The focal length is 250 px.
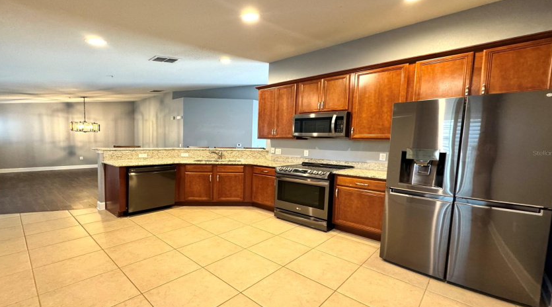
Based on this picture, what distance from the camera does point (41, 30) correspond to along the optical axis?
2.84 meters

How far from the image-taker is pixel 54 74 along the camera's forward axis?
15.9 ft

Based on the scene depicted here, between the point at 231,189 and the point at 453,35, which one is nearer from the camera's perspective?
the point at 453,35

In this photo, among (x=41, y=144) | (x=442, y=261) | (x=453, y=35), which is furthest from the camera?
(x=41, y=144)

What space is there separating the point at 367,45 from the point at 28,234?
16.3 feet

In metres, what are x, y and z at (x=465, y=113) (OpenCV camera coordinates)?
(1.60, -0.34, 2.11)

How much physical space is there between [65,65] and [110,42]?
1.72 meters

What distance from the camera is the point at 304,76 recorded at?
161 inches

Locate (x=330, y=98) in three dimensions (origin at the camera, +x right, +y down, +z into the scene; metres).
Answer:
(0.79, -0.79, 3.54)

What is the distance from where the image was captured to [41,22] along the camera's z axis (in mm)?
2650

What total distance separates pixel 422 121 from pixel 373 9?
1.30 metres

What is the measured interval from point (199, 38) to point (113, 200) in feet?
8.91

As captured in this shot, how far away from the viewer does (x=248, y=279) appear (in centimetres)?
214

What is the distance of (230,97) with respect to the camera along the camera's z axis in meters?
7.48

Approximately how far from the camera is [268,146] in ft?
15.7

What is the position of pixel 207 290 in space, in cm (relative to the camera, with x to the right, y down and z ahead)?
(-55, 110, 196)

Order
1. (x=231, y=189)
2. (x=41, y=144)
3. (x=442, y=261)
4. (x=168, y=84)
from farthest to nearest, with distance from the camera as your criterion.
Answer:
1. (x=41, y=144)
2. (x=168, y=84)
3. (x=231, y=189)
4. (x=442, y=261)

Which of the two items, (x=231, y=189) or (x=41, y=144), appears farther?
(x=41, y=144)

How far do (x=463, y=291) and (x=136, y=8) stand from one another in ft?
13.2

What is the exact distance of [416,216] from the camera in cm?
235

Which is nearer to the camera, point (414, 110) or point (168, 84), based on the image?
point (414, 110)

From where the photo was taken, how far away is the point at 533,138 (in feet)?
6.15

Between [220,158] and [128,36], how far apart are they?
2435 mm
